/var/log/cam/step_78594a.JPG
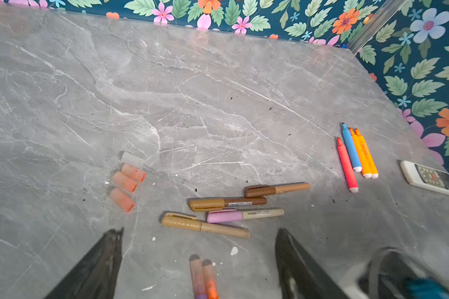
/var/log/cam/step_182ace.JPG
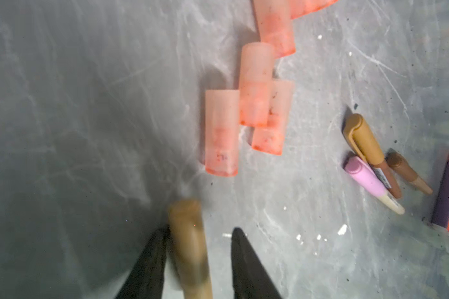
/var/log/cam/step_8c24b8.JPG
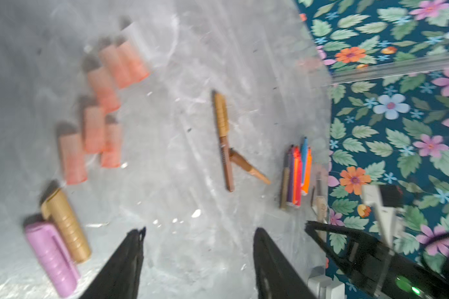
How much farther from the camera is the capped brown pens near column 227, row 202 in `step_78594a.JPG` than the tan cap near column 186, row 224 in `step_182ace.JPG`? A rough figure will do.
26 centimeters
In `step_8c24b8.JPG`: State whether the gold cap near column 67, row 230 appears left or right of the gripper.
Left
